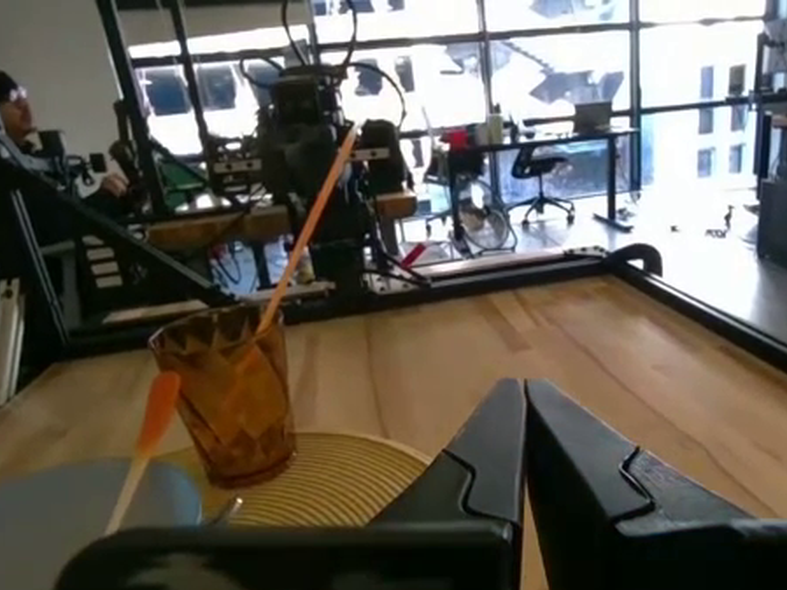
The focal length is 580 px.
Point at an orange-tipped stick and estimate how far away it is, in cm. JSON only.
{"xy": [169, 382], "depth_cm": 34.0}
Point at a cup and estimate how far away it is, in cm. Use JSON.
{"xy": [226, 358], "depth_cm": 36.7}
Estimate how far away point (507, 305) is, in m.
0.73
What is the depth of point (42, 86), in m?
3.37
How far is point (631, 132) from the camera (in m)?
4.36
